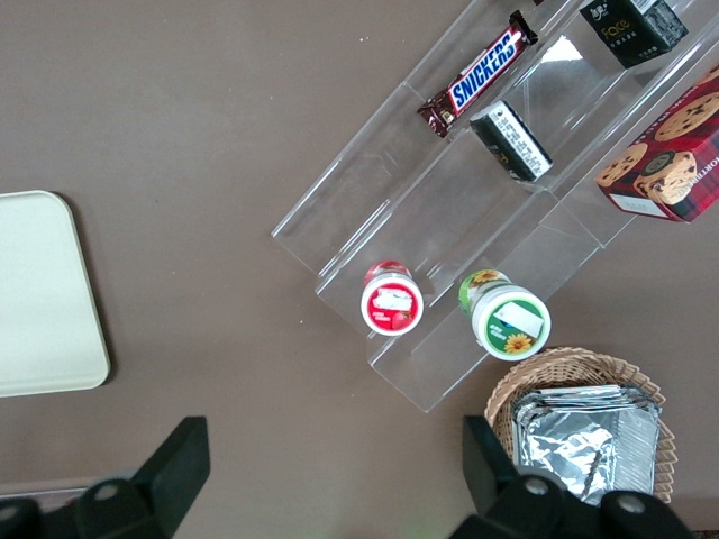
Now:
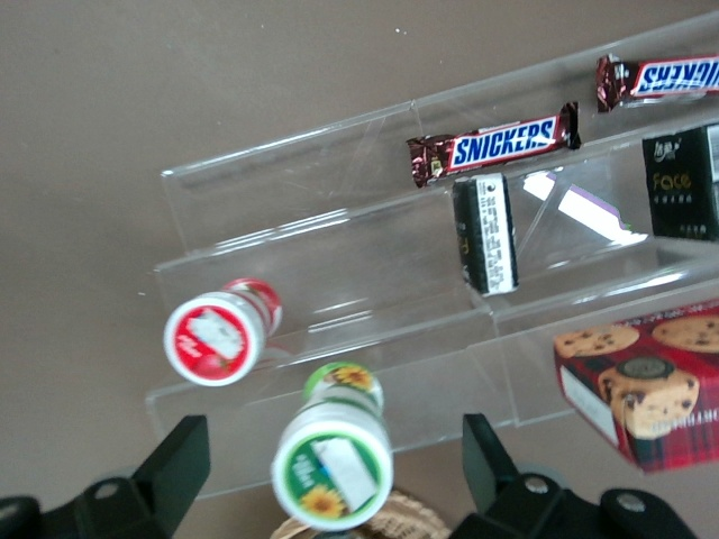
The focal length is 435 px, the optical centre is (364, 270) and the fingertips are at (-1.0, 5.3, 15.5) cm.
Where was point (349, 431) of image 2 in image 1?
[509, 297]
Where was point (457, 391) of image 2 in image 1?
[552, 249]
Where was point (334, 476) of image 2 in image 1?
[515, 325]
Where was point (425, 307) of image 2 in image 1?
[497, 212]
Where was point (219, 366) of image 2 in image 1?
[405, 317]
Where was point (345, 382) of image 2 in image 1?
[484, 281]
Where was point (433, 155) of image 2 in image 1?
[440, 110]
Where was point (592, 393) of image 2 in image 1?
[636, 197]
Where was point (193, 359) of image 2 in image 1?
[389, 323]
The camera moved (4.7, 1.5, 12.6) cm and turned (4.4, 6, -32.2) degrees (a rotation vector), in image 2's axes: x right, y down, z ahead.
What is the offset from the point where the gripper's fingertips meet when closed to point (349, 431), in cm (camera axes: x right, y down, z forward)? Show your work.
Same point in image 1: (509, 297)
Lens distortion: small
With the camera's turn undone = (509, 297) rotated by (-4.4, -6, 32.2) degrees = (419, 388)
Shift in x = 419 - 349 = 70 px
Pixels from centre = 419 - 364 = 55 px
Depth = (focal length * move right - pixels from centre * move ahead) / shift = (435 * 4.7 - 55 * 12.6) / 70 = (2044.5 - 693) / 70 = 1351.5 / 70 = 19.3 cm
Right of the camera = (x - centre x) * depth / focal length = (349 - 364) * 19.3 / 435 = -0.7 cm
Down from the camera = (y - centre y) * depth / focal length = (431 - 270) * 19.3 / 435 = 7.1 cm
Offset = (right, down, depth) - fingertips = (-0.7, 7.1, 19.3) - (-1.0, 5.3, 15.5) = (0.3, 1.8, 3.8) cm
Between the fingers? no
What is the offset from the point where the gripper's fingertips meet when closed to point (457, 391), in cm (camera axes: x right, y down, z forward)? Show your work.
Same point in image 1: (552, 249)
Lens distortion: small
With the camera's turn undone = (552, 249) rotated by (-4.4, -6, 32.2) degrees = (478, 369)
Shift in y = 369 - 391 = -22 px
Pixels from centre = 369 - 270 = 99 px
Depth = (focal length * move down - pixels from centre * move ahead) / shift = (435 * 1.5 - 99 * 12.6) / (-22) = (652.5 - 1247.4) / (-22) = -594.9 / (-22) = 27.0 cm
Right of the camera = (x - centre x) * depth / focal length = (457 - 364) * 27.0 / 435 = 5.8 cm
Down from the camera = (y - centre y) * depth / focal length = (391 - 270) * 27.0 / 435 = 7.5 cm
Offset = (right, down, depth) - fingertips = (5.8, 7.5, 27.0) - (-1.0, 5.3, 15.5) = (6.8, 2.2, 11.5) cm
Between the fingers? no
